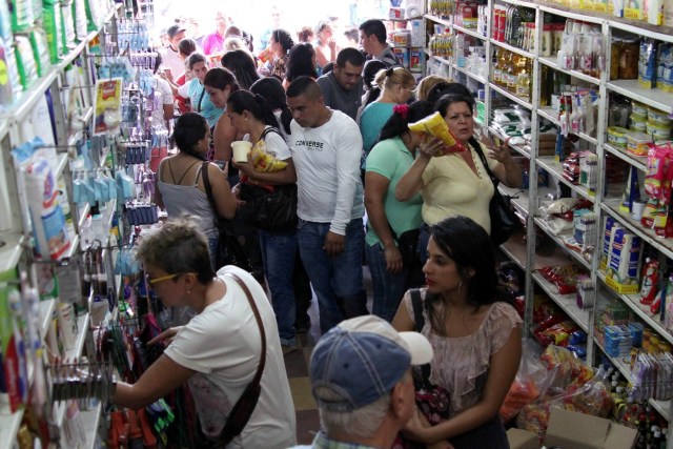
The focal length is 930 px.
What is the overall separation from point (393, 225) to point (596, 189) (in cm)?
106

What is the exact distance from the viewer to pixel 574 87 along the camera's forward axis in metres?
5.30

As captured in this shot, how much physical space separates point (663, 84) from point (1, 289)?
3.33 m

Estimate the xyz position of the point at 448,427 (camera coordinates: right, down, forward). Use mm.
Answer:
(351, 637, 2904)

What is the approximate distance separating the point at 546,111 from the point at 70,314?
137 inches

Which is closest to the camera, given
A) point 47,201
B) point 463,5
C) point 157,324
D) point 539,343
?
point 47,201

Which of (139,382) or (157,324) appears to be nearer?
(139,382)

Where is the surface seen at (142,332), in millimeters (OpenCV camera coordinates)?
(-910, 508, 4340)

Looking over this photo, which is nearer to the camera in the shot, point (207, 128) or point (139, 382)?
point (139, 382)

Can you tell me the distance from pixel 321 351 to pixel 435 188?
250cm

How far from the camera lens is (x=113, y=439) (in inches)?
138

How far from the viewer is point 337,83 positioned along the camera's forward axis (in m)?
6.86

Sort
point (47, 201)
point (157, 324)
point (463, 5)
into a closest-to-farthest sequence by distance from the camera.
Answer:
point (47, 201), point (157, 324), point (463, 5)

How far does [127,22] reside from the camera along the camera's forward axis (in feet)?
18.2

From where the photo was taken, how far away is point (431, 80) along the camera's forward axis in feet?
18.8

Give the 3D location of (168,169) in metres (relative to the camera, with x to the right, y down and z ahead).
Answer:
(-0.92, -0.30, 5.10)

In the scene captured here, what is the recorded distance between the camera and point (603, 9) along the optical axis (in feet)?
15.1

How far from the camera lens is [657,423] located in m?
4.38

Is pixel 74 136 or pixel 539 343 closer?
pixel 74 136

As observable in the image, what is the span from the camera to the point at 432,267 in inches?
117

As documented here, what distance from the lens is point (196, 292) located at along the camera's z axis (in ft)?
9.52

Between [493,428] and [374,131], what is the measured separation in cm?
311

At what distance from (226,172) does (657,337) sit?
2894 millimetres
